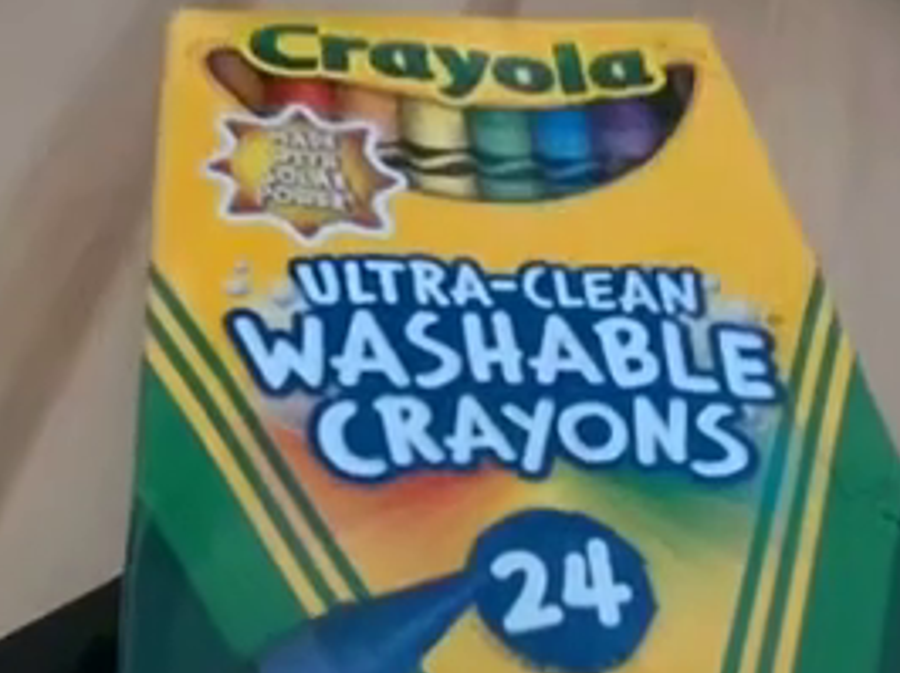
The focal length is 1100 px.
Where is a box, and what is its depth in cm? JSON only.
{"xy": [546, 620], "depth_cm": 8.6}
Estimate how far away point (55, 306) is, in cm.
16.9
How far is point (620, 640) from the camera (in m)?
0.09
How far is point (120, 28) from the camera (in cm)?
19.7
